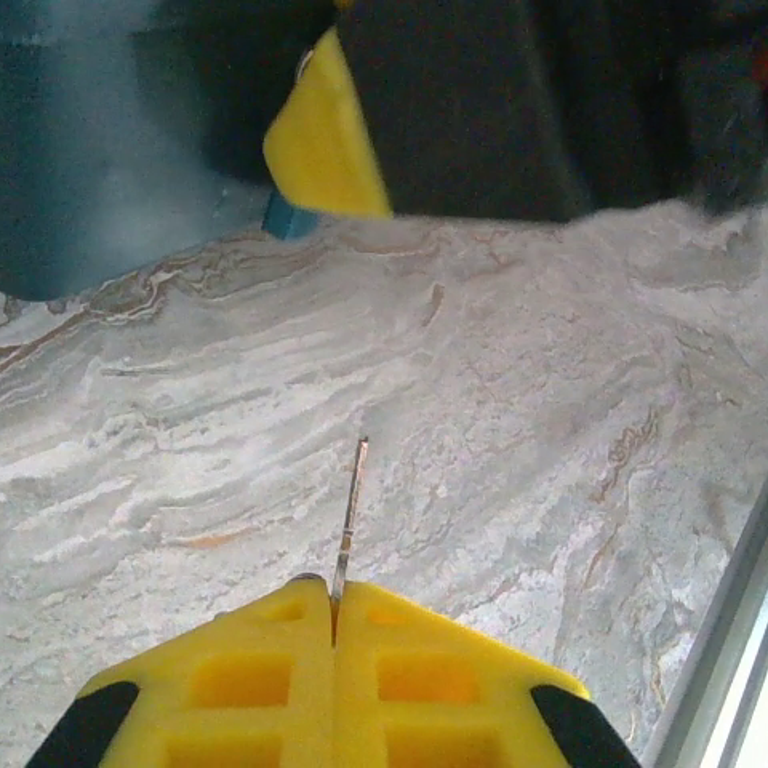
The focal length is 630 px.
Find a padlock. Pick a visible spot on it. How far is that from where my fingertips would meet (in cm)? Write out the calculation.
Where the fingertips would meet: pixel (333, 621), depth ~ 9.3 cm
Padlock: pixel (290, 218), depth ~ 15.3 cm
Ahead = object depth - fingertip depth = 15.3 - 9.3 = 6.0 cm
Right of the fingertips ~ -1.0 cm
Down from the fingertips ~ -7.6 cm
Distance = sqrt(ahead**2 + right**2 + down**2) = sqrt(6.0**2 + (-1.0)**2 + (-7.6)**2) = 9.7 cm
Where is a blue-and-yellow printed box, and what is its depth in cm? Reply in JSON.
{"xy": [45, 144], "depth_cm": 11.5}
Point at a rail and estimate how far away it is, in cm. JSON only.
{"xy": [765, 528], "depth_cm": 34.2}
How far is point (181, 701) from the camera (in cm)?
6.2
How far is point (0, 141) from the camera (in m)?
0.114
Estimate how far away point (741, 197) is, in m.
0.087
